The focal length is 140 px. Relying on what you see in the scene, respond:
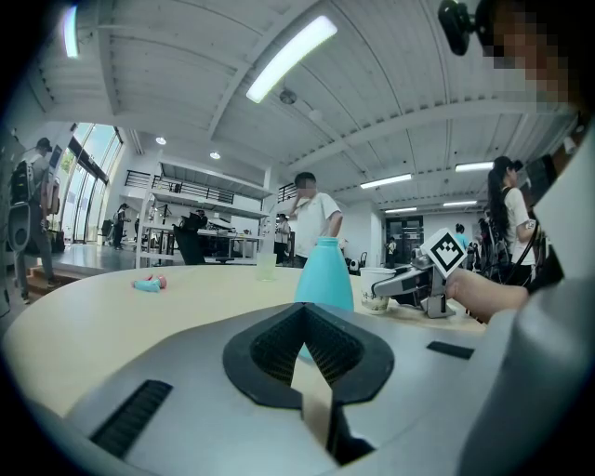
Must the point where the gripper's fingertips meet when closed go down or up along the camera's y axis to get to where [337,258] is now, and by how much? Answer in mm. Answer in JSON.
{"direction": "up", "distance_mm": 26}

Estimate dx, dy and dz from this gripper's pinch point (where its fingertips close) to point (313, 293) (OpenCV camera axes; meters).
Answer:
(0.008, 0.011, 0.039)

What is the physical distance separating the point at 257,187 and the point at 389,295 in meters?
2.469

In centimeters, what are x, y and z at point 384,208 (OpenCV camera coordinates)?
(336.5, -107.6, 499.7)

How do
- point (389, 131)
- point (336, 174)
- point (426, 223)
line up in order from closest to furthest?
point (389, 131), point (336, 174), point (426, 223)

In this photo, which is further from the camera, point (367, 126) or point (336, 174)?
point (336, 174)

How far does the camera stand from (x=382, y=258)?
5.378 meters

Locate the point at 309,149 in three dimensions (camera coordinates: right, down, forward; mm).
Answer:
(205, -1808, 2642)

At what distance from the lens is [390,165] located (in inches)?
108.10

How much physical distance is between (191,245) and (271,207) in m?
1.577

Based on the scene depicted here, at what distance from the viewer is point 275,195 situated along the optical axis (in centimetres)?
263.4

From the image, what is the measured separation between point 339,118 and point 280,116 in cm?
94.4

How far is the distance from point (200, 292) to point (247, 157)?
9.983 ft

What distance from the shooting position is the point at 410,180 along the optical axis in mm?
3131

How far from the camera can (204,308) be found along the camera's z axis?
21.4 cm

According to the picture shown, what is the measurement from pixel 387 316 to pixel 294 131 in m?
2.827

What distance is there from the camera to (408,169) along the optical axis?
2.703m

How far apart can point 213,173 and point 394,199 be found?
559.3cm

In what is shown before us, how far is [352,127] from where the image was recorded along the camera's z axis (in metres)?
1.926

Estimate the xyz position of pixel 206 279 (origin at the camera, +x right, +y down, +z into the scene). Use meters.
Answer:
(-0.312, 0.147, 0.412)

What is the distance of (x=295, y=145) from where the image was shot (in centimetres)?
255.9

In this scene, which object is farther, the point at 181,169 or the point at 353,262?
the point at 353,262

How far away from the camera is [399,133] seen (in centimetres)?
178.0

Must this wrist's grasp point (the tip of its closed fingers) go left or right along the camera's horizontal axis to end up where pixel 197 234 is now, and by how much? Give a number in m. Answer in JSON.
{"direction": "left", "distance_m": 1.250}

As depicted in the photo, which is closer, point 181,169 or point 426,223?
point 181,169

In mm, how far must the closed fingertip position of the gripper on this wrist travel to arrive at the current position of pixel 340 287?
55

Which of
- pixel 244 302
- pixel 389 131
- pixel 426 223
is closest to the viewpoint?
pixel 244 302
